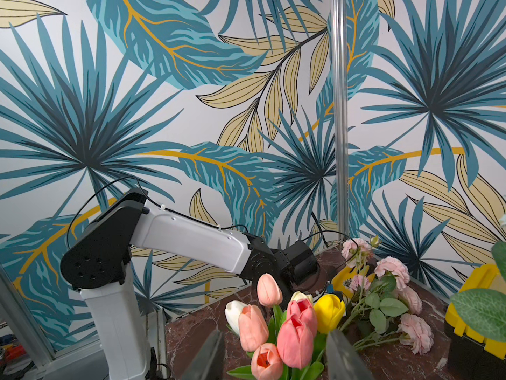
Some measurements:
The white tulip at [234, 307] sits 228 millimetres from the gripper's fingertips.
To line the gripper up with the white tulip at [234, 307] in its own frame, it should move 53 millimetres to the left and 157 millimetres down.
